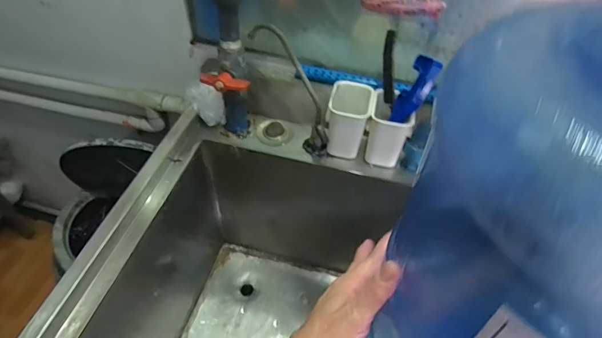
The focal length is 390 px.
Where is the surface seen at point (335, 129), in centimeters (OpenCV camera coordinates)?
(6.1, -7.0, 68.1)

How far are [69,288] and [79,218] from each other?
1.545ft

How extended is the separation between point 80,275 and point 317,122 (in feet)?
1.458

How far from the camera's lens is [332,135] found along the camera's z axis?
69.5 centimetres

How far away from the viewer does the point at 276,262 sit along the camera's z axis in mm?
1009

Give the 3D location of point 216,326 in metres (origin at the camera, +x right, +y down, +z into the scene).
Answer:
(-0.190, 0.354, 0.866)

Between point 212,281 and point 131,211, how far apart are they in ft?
1.340

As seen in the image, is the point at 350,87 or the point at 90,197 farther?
the point at 90,197

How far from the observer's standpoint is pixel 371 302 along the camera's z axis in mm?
309

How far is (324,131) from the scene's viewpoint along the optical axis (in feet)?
2.297

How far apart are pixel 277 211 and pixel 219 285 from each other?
23.0cm

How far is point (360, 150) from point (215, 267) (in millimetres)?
510

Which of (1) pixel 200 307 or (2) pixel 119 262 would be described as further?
(1) pixel 200 307

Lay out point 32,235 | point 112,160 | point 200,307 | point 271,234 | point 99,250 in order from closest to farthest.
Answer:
point 99,250 → point 112,160 → point 200,307 → point 271,234 → point 32,235

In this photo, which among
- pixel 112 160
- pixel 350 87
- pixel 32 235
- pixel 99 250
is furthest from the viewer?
pixel 32 235

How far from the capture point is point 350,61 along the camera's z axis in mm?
764

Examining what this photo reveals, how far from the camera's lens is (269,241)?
1.009 metres

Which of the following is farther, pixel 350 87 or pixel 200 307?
pixel 200 307

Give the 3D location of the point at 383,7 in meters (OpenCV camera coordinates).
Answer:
(0.065, -0.128, 0.306)

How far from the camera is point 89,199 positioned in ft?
3.184

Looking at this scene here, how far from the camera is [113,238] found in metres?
0.579

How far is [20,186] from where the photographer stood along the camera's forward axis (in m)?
1.482

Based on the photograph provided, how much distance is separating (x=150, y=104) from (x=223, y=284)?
468 mm
